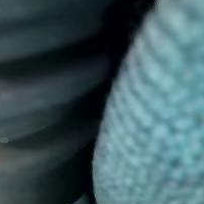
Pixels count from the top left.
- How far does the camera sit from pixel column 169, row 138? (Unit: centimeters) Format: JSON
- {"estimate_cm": 5.3}
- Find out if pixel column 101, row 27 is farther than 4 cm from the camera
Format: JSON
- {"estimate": true}
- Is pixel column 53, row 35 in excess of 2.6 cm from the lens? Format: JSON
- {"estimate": true}
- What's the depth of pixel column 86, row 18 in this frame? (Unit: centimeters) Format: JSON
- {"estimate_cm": 5.8}
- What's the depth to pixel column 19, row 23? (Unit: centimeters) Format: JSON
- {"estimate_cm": 5.4}
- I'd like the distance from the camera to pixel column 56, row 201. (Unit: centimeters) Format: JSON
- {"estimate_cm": 7.2}
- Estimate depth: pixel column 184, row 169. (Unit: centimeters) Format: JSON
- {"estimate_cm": 5.3}
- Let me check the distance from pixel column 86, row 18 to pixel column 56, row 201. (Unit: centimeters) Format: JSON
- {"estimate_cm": 4.0}
